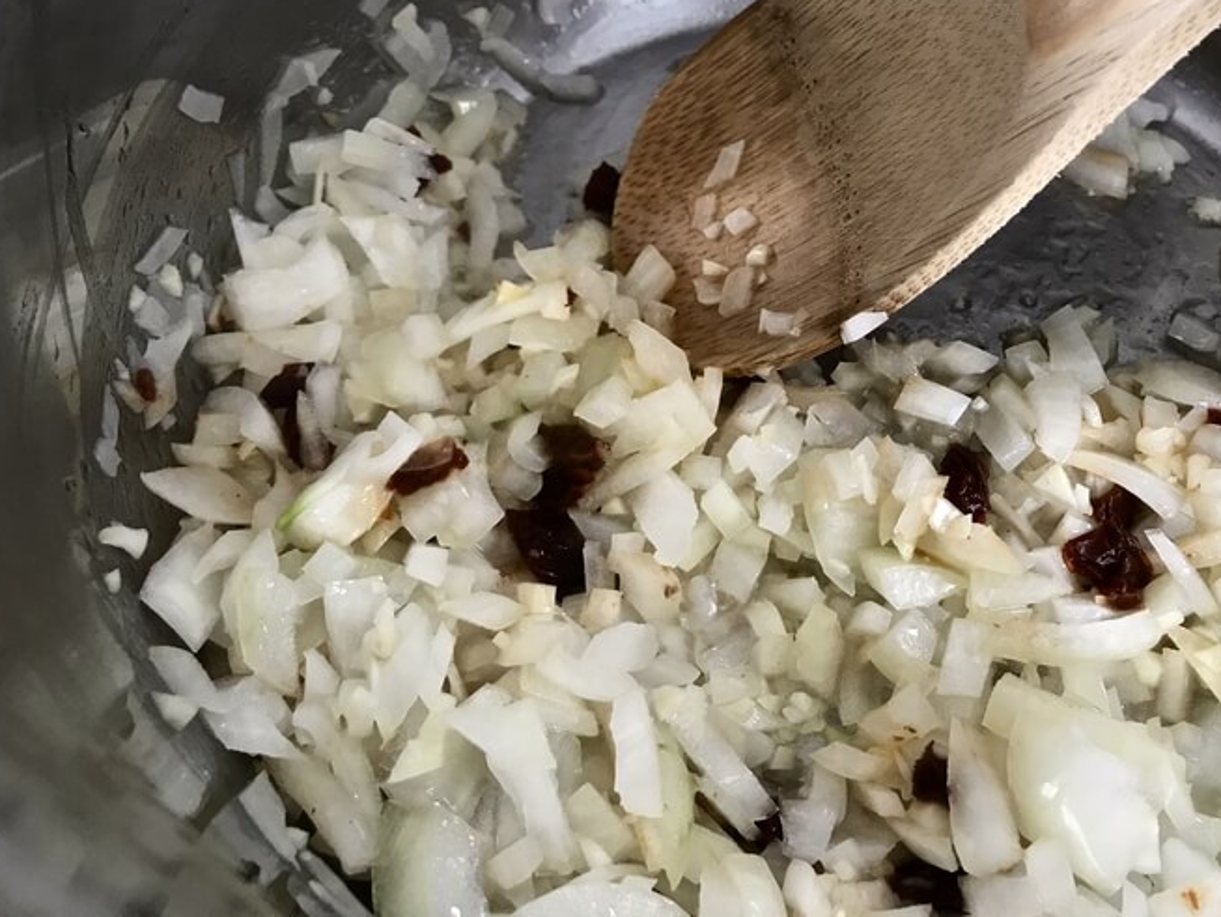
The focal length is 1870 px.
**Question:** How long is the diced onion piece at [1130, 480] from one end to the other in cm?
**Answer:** 1.9 centimeters

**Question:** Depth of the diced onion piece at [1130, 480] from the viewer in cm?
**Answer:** 29.3 centimeters

